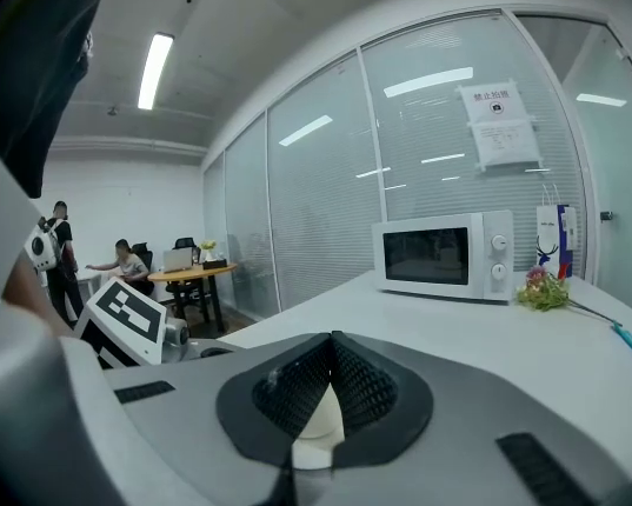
Give me the depth of the distant desk near (191, 275). (in m)
Somewhere near 1.43 meters.
Please report the distance between the lens and the spot at (430, 298). (in m)
I'd estimate 0.48 meters.
distance camera the spot at (190, 191)
(in m)
2.89 meters from the camera.
